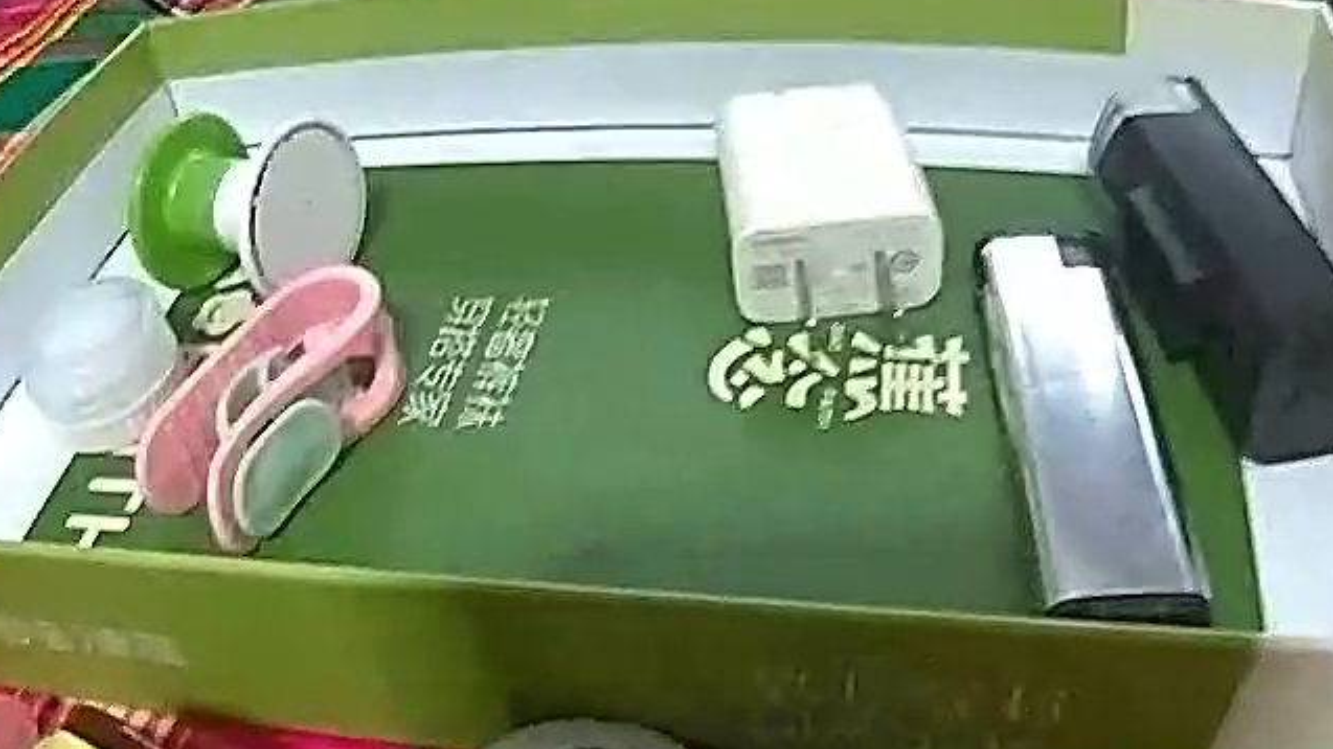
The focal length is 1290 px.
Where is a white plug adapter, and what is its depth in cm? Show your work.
Pixel: (831, 201)
Edge pixels: (726, 214), (930, 191)
Apparent size = √((930 - 726)² + (214 - 191)²) = 205 px
True size ≈ 3.2 cm
Depth = focal length × true size / apparent size = 1290 × 3.2 / 205 = 20.1 cm
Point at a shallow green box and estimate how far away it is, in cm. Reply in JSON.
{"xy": [496, 662], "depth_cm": 13.8}
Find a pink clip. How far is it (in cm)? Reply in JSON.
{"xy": [268, 390], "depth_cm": 17.8}
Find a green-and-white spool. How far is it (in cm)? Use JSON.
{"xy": [247, 197], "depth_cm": 20.0}
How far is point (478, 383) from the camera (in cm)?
20.1
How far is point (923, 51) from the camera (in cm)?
22.1
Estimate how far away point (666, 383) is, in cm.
19.6
